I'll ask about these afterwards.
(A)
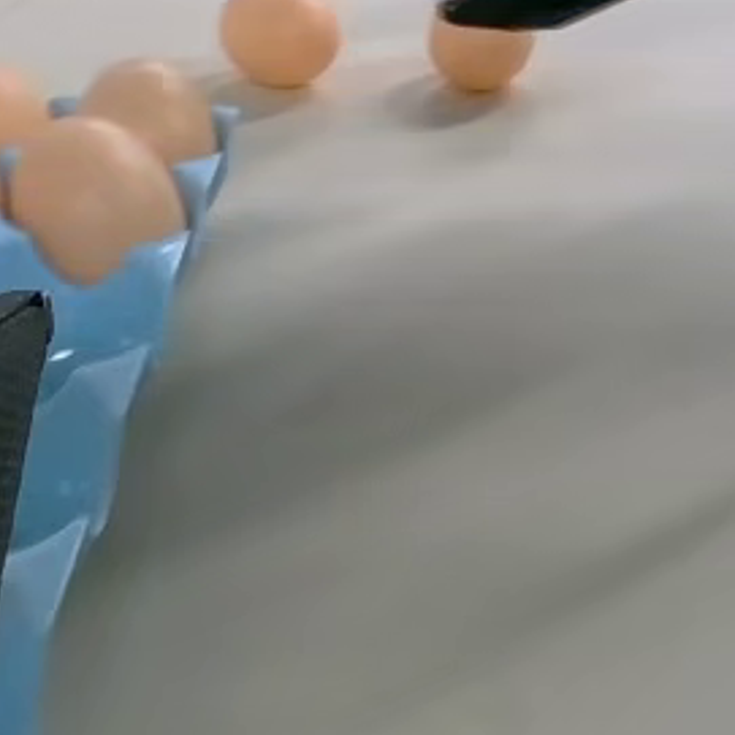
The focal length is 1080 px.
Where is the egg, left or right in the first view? Left.
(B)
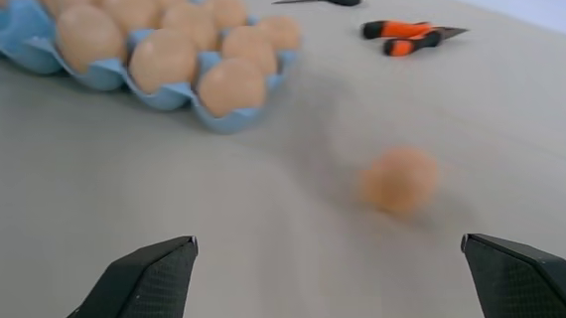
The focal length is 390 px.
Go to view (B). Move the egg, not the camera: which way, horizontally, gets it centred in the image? Right.
